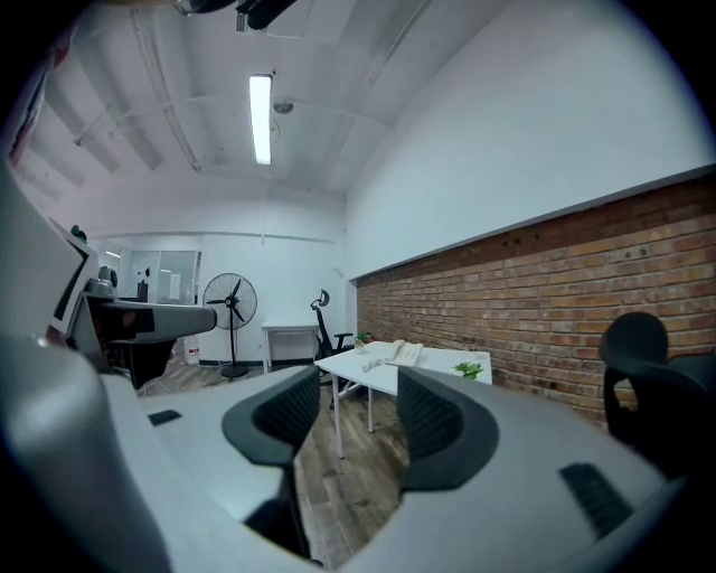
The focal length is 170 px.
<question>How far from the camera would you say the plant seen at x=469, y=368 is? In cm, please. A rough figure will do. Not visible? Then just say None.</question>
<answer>50</answer>
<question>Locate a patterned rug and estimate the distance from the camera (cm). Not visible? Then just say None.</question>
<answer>None</answer>
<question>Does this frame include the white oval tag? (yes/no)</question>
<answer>No.</answer>
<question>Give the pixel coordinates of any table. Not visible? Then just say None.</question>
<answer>x=375, y=375</answer>
